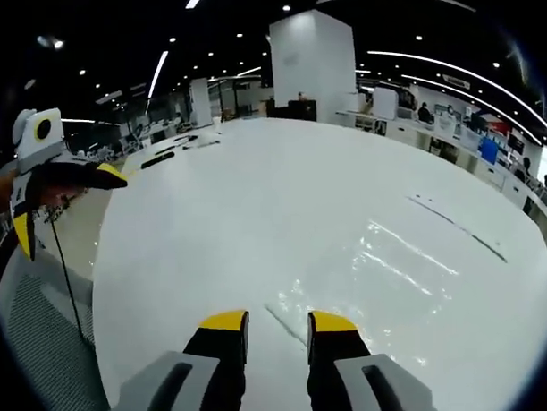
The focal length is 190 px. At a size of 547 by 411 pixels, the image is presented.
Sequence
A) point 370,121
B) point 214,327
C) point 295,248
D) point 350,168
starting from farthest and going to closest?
point 370,121 > point 350,168 > point 295,248 > point 214,327

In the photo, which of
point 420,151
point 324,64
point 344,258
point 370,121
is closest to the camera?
point 344,258

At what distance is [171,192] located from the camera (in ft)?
1.35

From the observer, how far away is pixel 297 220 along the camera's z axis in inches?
11.23

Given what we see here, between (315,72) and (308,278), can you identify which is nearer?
(308,278)

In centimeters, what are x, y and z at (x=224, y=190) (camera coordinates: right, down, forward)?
(-10.3, -3.3, 39.2)

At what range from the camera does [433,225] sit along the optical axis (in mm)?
248

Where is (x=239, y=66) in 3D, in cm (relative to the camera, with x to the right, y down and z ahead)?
(-111.4, -452.4, 482.8)

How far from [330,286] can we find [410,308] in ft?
0.33

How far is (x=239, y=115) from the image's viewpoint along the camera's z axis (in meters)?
5.46

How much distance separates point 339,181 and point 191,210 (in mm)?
310

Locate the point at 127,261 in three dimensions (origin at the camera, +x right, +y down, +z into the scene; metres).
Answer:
(-0.235, 0.083, 0.226)

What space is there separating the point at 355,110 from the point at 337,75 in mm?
692

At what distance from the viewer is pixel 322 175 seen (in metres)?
0.42

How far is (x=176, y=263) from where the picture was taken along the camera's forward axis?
0.22 meters

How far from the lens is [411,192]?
0.35 m

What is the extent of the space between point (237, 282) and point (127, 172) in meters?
0.83

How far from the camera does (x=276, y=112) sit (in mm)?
2516

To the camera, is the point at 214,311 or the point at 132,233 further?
the point at 132,233

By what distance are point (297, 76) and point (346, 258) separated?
282.3 centimetres

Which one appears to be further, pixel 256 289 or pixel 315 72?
pixel 315 72

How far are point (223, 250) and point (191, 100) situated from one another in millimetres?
6336

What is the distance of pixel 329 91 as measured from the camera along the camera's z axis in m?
2.19
